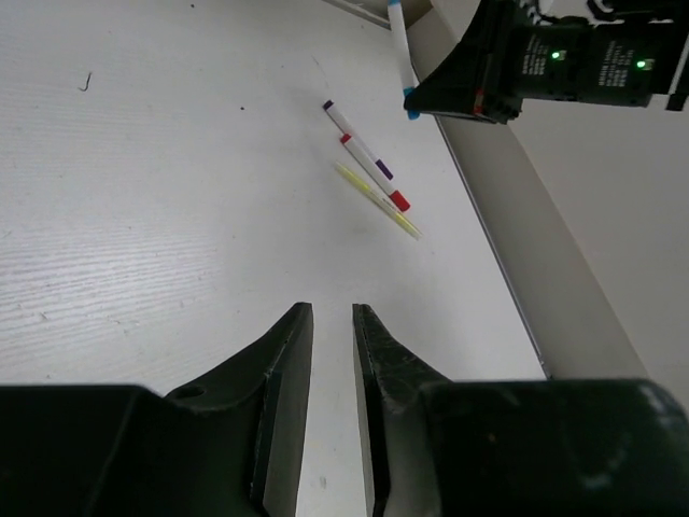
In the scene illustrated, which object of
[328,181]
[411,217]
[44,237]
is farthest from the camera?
[411,217]

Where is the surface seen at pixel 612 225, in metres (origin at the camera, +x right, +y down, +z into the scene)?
(0.401, -0.059, 0.633)

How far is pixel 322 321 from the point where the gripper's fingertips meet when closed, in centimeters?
23.7

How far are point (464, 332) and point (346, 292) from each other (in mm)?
208

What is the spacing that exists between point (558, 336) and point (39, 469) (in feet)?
2.594

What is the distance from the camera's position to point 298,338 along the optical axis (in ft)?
0.414

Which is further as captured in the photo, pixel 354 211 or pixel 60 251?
pixel 354 211

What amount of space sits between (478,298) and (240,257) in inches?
14.92

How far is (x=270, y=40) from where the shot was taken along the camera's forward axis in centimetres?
47.6

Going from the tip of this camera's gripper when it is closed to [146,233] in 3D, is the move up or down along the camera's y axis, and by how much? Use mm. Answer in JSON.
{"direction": "up", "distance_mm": 39}

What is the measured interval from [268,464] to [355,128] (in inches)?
19.61

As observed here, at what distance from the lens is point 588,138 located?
0.629 meters

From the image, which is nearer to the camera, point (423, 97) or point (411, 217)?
point (423, 97)

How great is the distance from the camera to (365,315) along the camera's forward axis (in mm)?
126

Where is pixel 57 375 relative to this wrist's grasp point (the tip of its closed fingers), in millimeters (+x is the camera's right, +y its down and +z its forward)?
(-157, 46, 84)

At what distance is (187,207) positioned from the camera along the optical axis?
32.7 centimetres

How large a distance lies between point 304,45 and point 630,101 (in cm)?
37.0

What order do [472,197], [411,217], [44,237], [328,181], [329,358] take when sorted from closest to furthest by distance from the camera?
[44,237] → [329,358] → [328,181] → [411,217] → [472,197]

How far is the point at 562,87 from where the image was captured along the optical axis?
12.83 inches

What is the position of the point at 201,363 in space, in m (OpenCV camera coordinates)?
(-0.101, 0.069, 0.292)

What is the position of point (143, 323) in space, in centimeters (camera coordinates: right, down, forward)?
(-13.4, 3.9, 27.5)

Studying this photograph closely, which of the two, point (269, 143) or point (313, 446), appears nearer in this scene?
point (313, 446)

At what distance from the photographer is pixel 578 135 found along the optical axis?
24.98 inches

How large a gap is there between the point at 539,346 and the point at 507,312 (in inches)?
5.37

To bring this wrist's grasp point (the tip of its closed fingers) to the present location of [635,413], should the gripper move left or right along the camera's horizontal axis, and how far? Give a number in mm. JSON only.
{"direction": "right", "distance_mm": 28}

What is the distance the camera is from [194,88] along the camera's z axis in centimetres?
37.3

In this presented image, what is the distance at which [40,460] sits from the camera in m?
0.031
